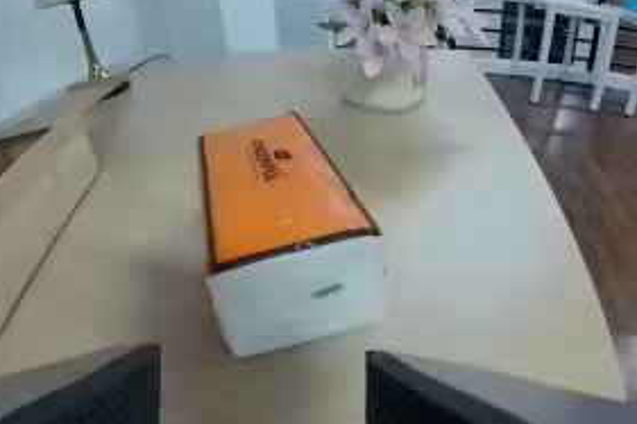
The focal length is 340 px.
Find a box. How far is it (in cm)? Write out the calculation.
Pixel: (298, 252)
Edges: (207, 251), (363, 209)
Apparent span = √((363 − 207)² + (251 − 209)²) = 162 px
Actual span ≈ 7.6 cm
Distance from the camera = focal length × actual span / apparent span = 340 × 7.6 / 162 = 16.0 cm
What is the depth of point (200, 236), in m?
0.27
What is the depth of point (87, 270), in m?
0.25
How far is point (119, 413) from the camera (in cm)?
6.8
